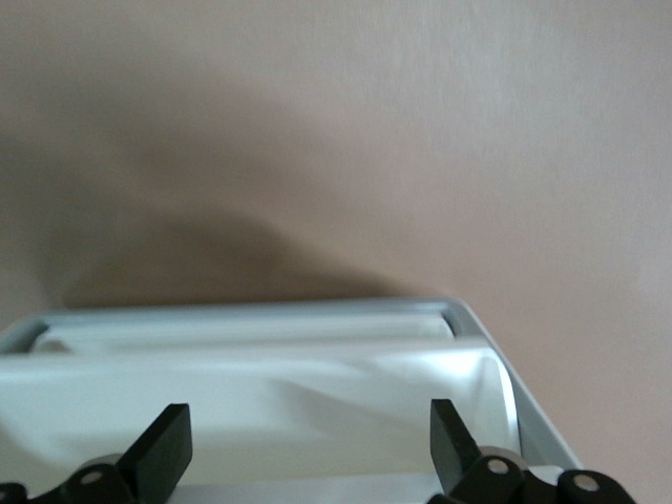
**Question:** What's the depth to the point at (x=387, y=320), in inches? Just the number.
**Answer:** 10.3

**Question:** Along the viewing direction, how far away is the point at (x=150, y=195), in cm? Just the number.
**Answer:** 24.2

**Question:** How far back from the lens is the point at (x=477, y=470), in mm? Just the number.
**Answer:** 103

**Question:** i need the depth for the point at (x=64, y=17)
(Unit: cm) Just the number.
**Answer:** 20.3

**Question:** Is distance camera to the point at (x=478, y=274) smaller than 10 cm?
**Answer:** no

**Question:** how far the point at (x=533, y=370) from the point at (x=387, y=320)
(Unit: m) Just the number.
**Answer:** 0.134

